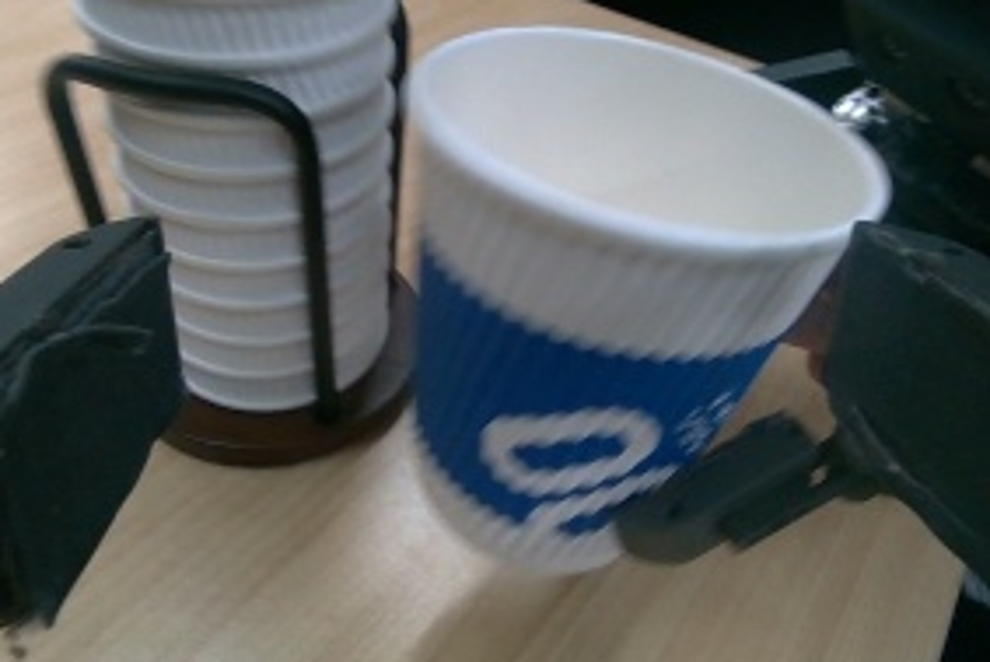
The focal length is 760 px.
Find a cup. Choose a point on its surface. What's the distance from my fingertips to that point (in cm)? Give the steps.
Where the fingertips would meet: pixel (488, 233), depth ≈ 10.8 cm
Cup: pixel (652, 190), depth ≈ 15.8 cm
Forward = object depth − fingertip depth = 15.8 − 10.8 = 5.0 cm
Right of the fingertips ≈ 3.6 cm
Down from the fingertips ≈ -1.1 cm
Total distance = √(forward² + right² + down²) = √(5.0² + 3.6² + (-1.1)²) = 6.3 cm
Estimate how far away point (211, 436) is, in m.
0.236
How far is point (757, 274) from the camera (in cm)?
10.6
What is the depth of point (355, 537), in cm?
22.6
